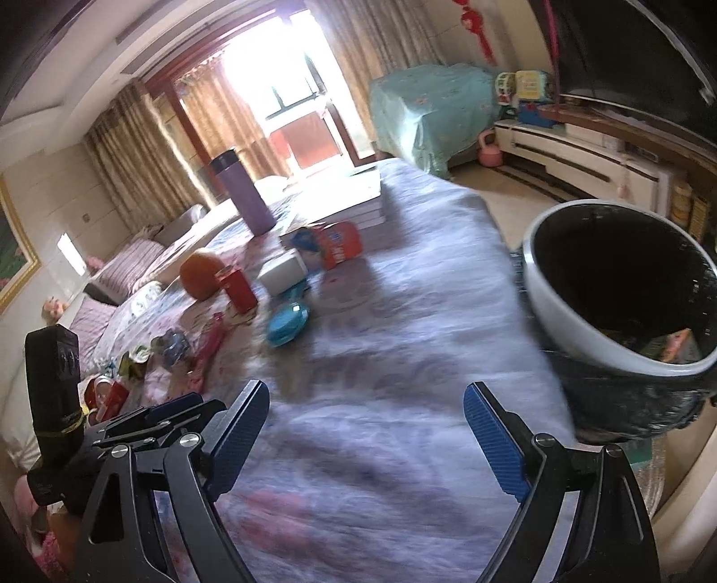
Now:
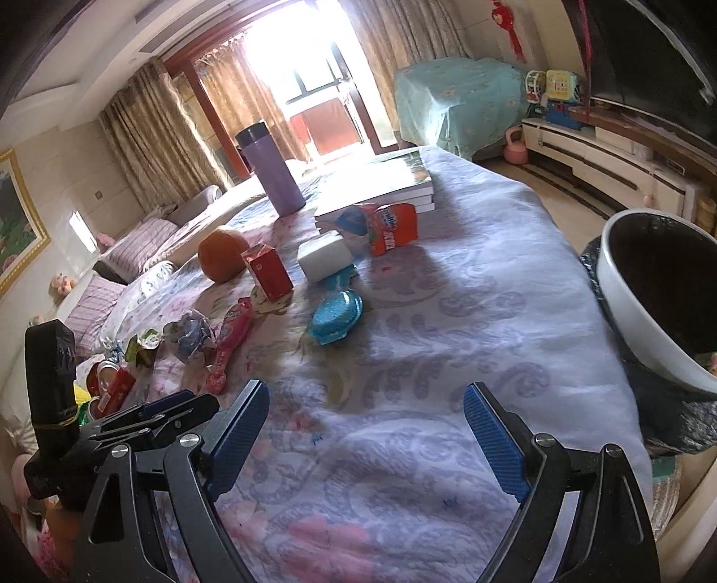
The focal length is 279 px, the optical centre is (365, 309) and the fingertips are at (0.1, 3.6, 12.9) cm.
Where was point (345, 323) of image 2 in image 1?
[292, 329]
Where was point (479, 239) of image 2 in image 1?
[416, 247]
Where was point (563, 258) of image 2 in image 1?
[489, 258]
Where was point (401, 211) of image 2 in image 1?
[345, 228]
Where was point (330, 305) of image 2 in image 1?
[282, 315]
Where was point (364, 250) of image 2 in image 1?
[320, 264]
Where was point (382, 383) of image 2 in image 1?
[321, 377]
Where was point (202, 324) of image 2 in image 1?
[183, 337]
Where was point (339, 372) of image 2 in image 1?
[289, 370]
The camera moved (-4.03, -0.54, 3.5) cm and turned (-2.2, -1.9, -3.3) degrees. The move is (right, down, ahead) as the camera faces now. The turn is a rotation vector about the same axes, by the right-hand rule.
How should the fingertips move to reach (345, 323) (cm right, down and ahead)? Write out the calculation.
In image 1: (292, 329)
Lens distortion: small
With the camera's turn undone = (292, 329) rotated by (2.2, 1.9, 3.3) degrees = (301, 314)
Disparity in x = 301 − 345 = -44 px
Pixels from centre = 301 − 365 = -64 px
Depth = (focal length × move right − pixels from centre × move ahead) ÷ disparity = (279 × (-4.03) − (-64) × 3.5) ÷ (-44) = (-1124.37 − (-224)) ÷ (-44) = -900.37 ÷ (-44) = 20.5 cm
Right of the camera = (x − centre x) × depth ÷ focal length = (345 − 365) × 20.5 ÷ 279 = -1.5 cm
Down from the camera = (y − centre y) × depth ÷ focal length = (323 − 309) × 20.5 ÷ 279 = 1.0 cm
From the fingertips = (right, down, depth) − fingertips = (-1.5, 1.0, 20.5) − (0.1, 3.6, 12.9) = (-1.6, -2.6, 7.6) cm
Is that point where the fingertips would close? no
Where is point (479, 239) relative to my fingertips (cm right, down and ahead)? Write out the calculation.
In image 1: (416, 247)
Lens distortion: too large to triangulate
Depth ≈ 23.1 cm
Right of the camera ≈ 10.3 cm
Down from the camera ≈ -6.3 cm
From the fingertips = (right, down, depth) − fingertips = (10.3, -6.3, 23.1) − (0.1, 3.6, 12.9) = (10.2, -9.9, 10.2) cm
Is that point where the fingertips would close? no
